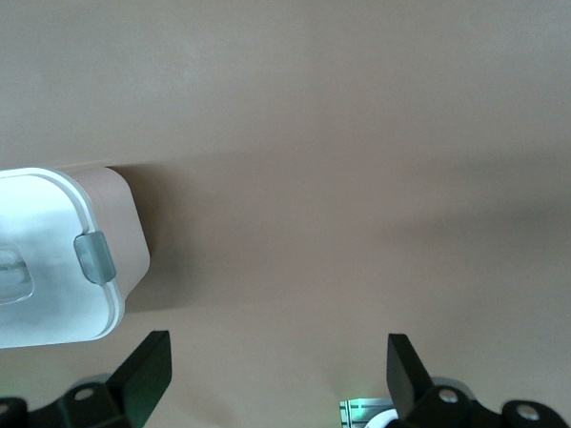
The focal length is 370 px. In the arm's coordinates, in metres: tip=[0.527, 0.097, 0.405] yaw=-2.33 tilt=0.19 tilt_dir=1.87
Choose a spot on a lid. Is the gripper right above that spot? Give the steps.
Lid: pixel (60, 296)
Where the gripper would land: (322, 173)
Offset right in the image ≈ -0.334 m
Offset up in the image ≈ -0.139 m
Image right, in the arm's axes = (cos(yaw), sin(yaw)) = (cos(-2.33), sin(-2.33)) = (-0.688, -0.725)
Image up, in the arm's axes = (-sin(yaw), cos(yaw)) = (0.725, -0.688)
Move = offset right × image right + offset up × image up = -0.334 × (-0.688, -0.725) + (-0.139) × (0.725, -0.688) = (0.129, 0.338) m
Goal = tip + move = (0.527, 0.097) + (0.129, 0.338) = (0.656, 0.435) m
Distance to move = √(0.129² + 0.338²) = 0.362 m
Lined up (within 0.02 m)? 0.362 ≥ 0.02, so no
